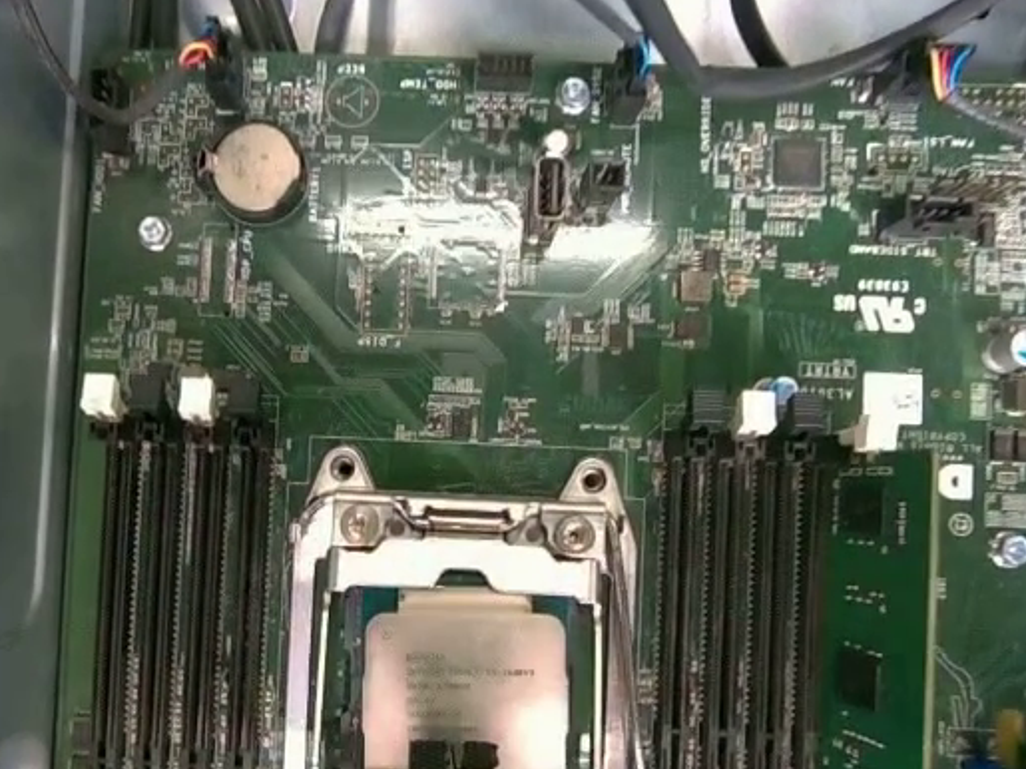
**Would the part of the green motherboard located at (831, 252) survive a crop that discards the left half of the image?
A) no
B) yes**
B) yes

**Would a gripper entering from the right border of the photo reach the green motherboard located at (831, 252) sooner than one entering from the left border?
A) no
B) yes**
B) yes

